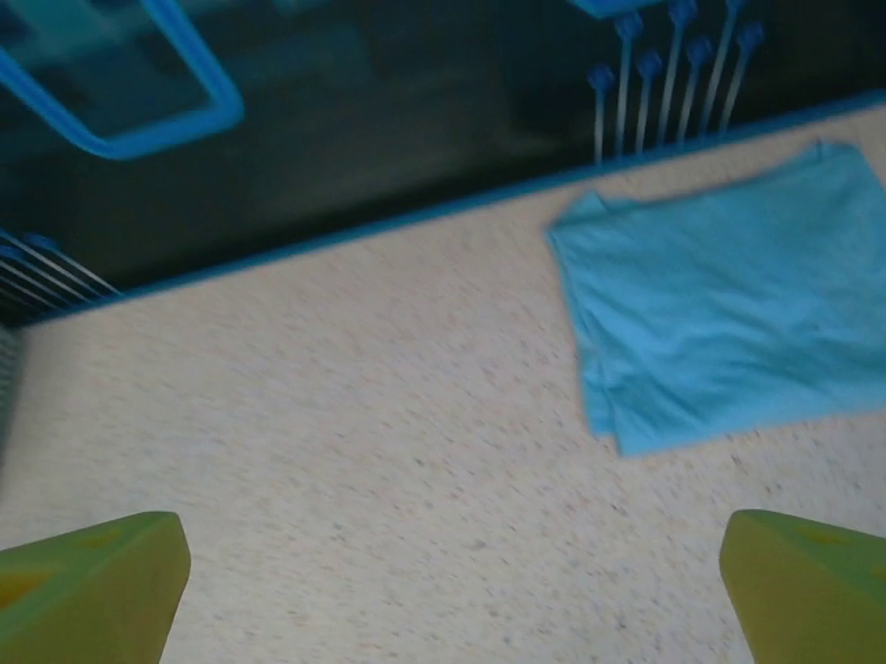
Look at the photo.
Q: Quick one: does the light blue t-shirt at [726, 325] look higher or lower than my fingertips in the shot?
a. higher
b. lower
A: a. higher
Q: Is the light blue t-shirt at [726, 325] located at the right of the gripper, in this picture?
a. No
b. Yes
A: b. Yes
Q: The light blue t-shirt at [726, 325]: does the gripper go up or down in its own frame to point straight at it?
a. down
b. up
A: a. down
